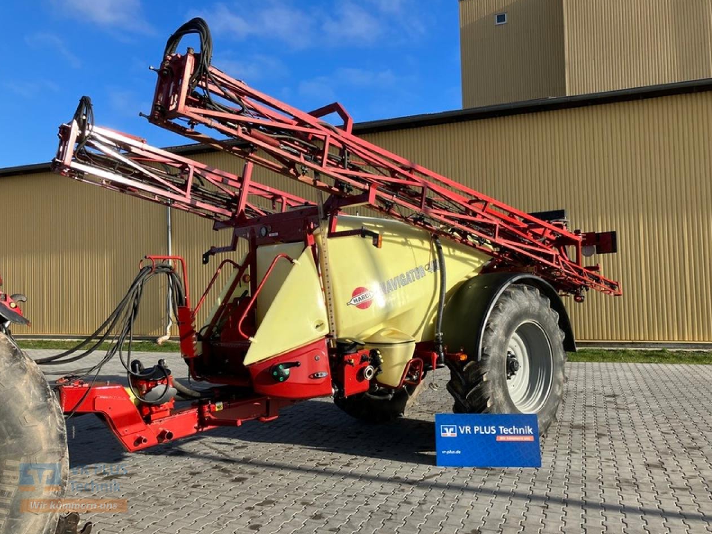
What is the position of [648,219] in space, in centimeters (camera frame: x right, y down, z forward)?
(657, -107, 1265)

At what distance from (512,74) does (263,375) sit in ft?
65.2

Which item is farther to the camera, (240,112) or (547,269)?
(547,269)

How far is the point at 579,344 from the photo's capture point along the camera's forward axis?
13184 mm

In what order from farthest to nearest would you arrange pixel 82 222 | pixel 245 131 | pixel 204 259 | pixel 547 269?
pixel 82 222 > pixel 547 269 > pixel 204 259 > pixel 245 131

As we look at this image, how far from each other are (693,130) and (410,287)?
34.6 feet

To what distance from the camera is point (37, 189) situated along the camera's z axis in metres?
17.9

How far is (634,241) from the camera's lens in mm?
12716

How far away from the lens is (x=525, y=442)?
15.5ft

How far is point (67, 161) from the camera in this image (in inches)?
169

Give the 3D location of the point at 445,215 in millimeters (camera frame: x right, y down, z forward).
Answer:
(837, -479, 5269)

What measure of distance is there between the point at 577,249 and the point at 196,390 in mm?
4707

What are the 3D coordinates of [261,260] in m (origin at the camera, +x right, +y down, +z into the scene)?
(-0.84, -0.06, 5.01)

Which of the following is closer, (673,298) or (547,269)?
(547,269)

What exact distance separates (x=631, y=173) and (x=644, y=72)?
269 inches

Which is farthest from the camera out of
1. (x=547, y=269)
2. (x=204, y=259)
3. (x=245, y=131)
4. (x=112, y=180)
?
(x=547, y=269)

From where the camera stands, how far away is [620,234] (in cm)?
1279

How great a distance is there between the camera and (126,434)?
12.6 ft

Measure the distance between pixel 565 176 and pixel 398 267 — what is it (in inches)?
372

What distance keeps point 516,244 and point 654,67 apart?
15.1m

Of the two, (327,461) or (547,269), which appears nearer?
(327,461)

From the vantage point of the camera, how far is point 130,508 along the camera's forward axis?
13.0ft

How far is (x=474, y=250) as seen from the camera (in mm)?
5968
